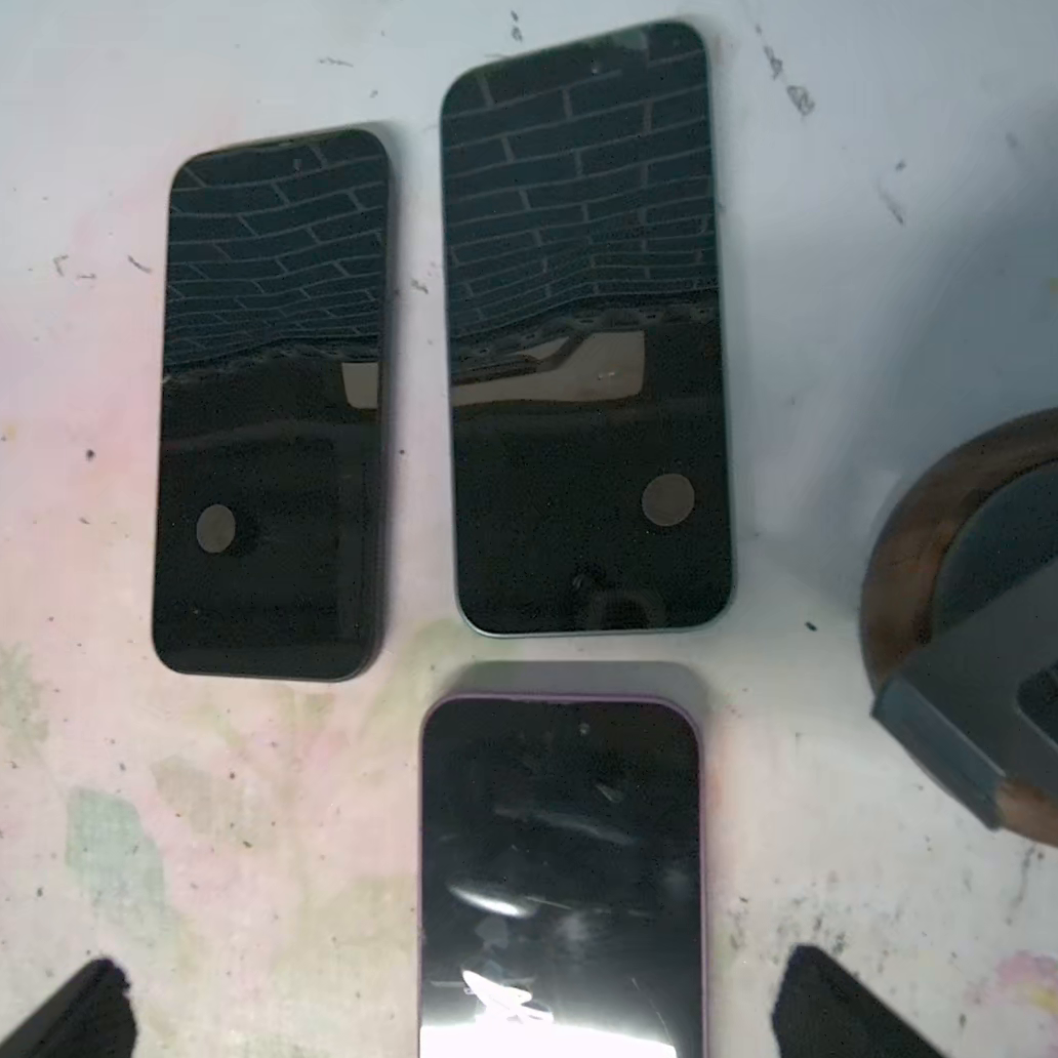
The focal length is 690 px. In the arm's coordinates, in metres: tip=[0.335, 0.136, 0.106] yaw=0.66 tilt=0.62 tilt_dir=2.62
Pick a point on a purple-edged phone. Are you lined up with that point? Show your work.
Purple-edged phone: at (561, 909)
Spot straight below the gripper: (524, 838)
Error right in the image ≈ 0.009 m
Error up in the image ≈ -0.016 m
Image right, in the arm's axes = (cos(yaw), sin(yaw)) = (cos(0.66), sin(0.66)) = (0.790, 0.613)
Image up, in the arm's axes = (-sin(yaw), cos(yaw)) = (-0.613, 0.790)
Move = error right × image right + error up × image up = 0.009 × (0.790, 0.613) + (-0.016) × (-0.613, 0.790) = (0.017, -0.007) m
Goal = tip + move = (0.335, 0.136) + (0.017, -0.007) = (0.352, 0.129) m
Distance to move = √(0.017² + (-0.007)²) = 0.018 m
Lined up (within 0.02 m)? 0.018 < 0.02, so yes
